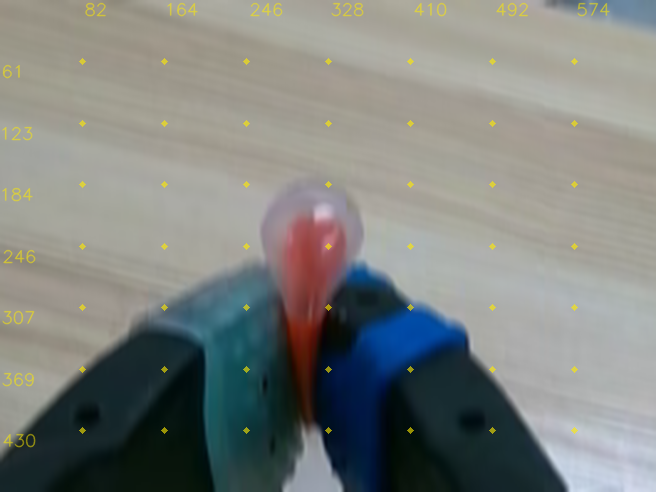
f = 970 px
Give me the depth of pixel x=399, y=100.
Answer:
Approx. 381 mm.
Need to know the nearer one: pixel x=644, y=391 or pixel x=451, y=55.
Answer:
Pixel x=644, y=391.
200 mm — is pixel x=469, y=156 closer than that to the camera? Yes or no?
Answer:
No.
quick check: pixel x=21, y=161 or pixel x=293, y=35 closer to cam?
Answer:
Pixel x=21, y=161.
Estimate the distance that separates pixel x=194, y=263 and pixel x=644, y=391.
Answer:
Approx. 151 mm.
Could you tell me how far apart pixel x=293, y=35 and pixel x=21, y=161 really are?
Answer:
Approx. 122 mm.
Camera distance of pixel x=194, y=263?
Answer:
Approx. 320 mm.
